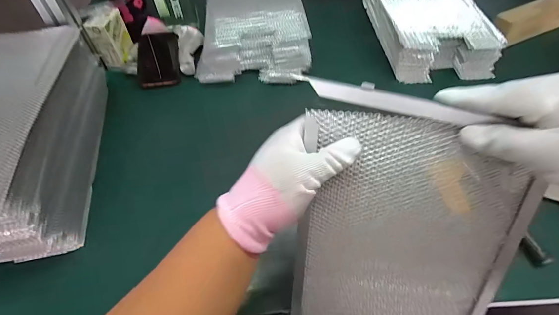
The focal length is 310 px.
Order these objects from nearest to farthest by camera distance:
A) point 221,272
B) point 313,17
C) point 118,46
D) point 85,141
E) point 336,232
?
point 221,272 < point 336,232 < point 85,141 < point 118,46 < point 313,17

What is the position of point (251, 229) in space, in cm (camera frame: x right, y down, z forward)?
(-2.2, 5.7, 24.7)

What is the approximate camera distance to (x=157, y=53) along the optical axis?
0.78 metres

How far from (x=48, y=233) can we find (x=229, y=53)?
0.40 m

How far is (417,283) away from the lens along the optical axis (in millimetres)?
328

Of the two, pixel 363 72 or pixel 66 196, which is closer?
pixel 66 196

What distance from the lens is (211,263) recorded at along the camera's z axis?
265mm

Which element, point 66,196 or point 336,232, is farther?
point 66,196

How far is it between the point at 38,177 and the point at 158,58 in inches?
19.36

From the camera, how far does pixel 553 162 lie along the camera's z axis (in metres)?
0.20

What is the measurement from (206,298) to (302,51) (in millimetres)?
485

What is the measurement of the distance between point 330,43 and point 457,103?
3.387ft

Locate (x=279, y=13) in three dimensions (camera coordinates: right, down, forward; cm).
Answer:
(0.2, -29.3, 61.6)

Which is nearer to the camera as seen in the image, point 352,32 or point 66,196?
point 66,196

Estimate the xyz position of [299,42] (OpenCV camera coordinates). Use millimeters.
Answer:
(40, -225, 595)

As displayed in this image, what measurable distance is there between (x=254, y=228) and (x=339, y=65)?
1068 mm

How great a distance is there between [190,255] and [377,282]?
0.20 meters

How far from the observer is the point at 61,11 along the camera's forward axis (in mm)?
530

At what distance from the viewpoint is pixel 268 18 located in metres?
0.62

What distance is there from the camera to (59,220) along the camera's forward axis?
40.8 centimetres

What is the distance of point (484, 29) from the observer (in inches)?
23.20

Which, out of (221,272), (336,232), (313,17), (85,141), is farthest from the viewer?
(313,17)

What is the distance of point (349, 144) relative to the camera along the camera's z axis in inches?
10.04
